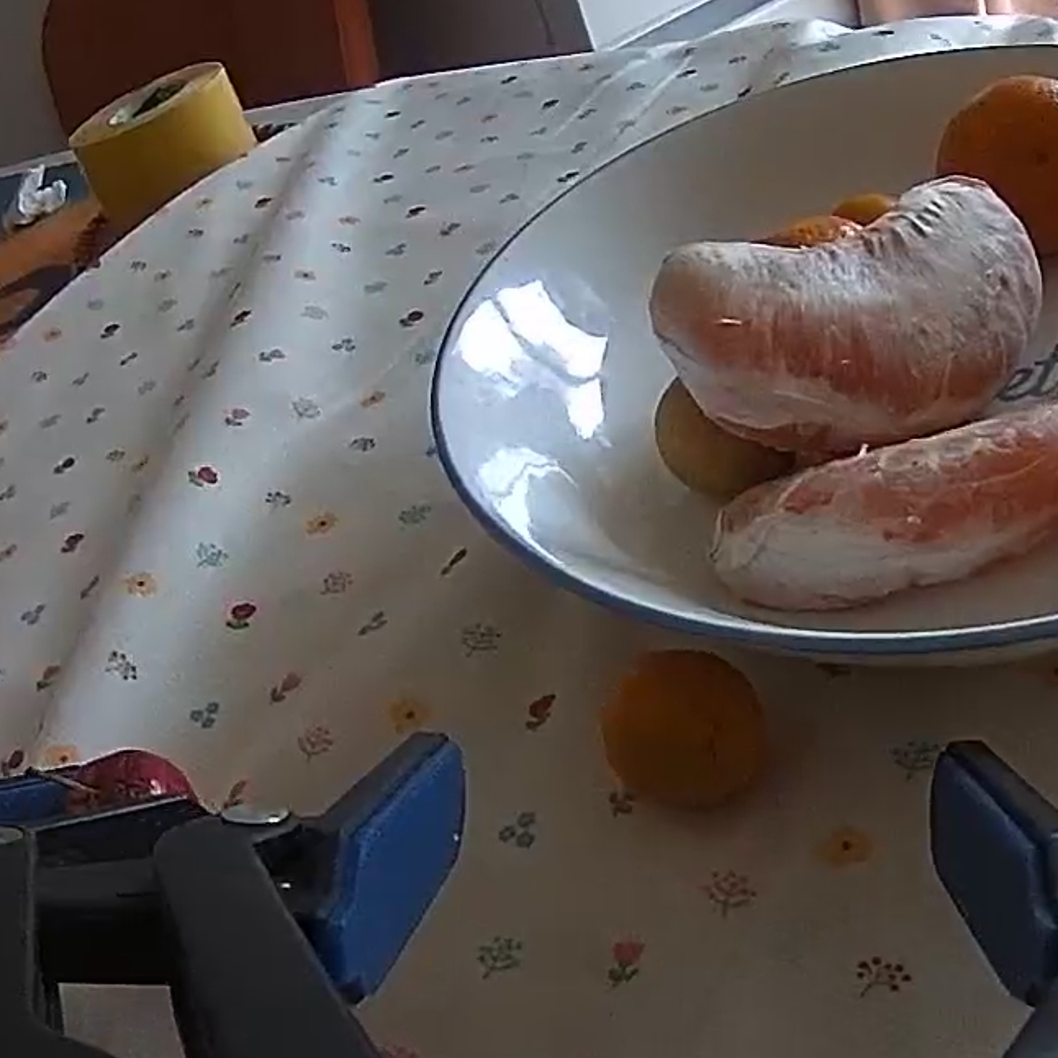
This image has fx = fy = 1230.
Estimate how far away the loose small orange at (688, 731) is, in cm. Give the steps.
Real size ≈ 2.6 cm
Edges: (600, 731), (767, 731)
Apparent size = 767 − 600 = 167 px
Distance = focal length × real size / apparent size = 1230 × 2.6 / 167 = 19.1 cm
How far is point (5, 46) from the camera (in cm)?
111.5
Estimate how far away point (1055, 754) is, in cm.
18.3
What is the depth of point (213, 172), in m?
0.476
